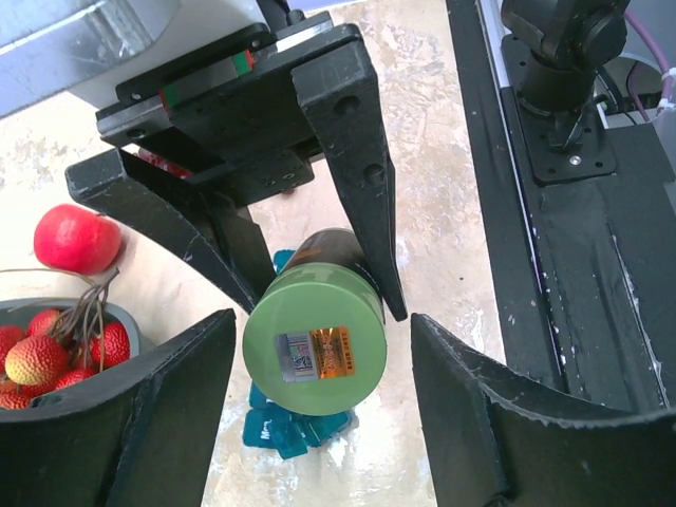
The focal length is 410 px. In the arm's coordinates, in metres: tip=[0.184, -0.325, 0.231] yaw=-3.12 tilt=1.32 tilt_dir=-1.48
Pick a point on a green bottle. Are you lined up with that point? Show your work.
Green bottle: at (315, 348)
Going straight down, the gripper lands at: (322, 324)
Gap right in the picture: about 0.000 m
Gap up in the picture: about -0.010 m
Picture right, in the arm's axes = (cos(yaw), sin(yaw)) = (cos(-3.12), sin(-3.12)) = (-1.000, -0.022)
Picture up, in the arm's axes = (-sin(yaw), cos(yaw)) = (0.022, -1.000)
Move = gap right * picture right + gap up * picture up = 0.000 * (-1.000, -0.022) + (-0.010) * (0.022, -1.000) = (0.000, 0.010) m
Goal = tip + move = (0.184, -0.325) + (0.000, 0.010) = (0.184, -0.315) m
Distance to move = sqrt(0.000^2 + 0.010^2) = 0.010 m
Lined up (within 0.02 m)? 0.010 < 0.02, so yes
